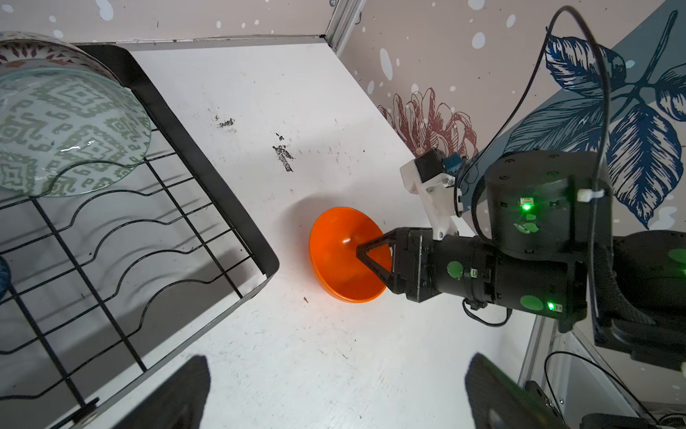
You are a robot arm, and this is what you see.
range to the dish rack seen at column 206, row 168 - 27.3 cm
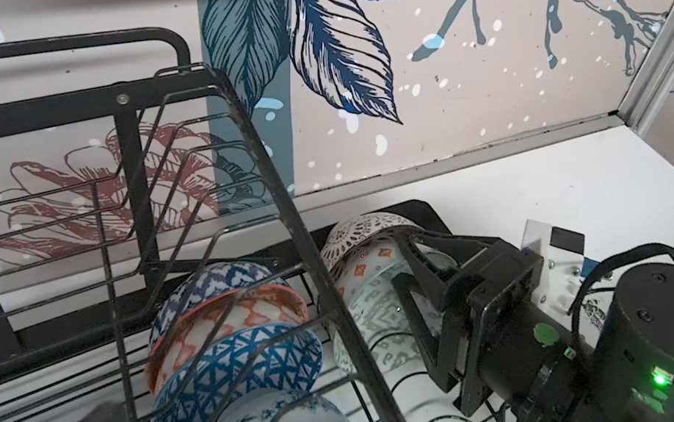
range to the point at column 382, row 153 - 61.9 cm
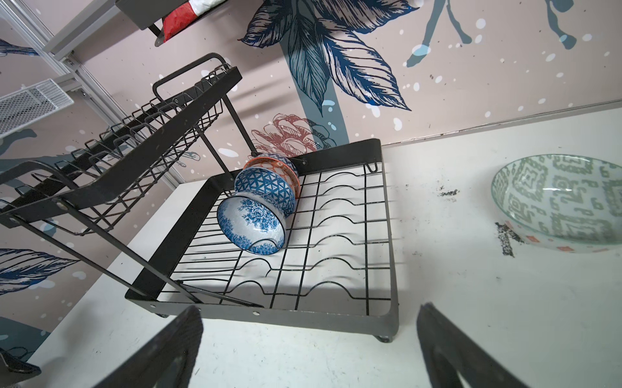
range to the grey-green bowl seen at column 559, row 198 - 26.3 cm
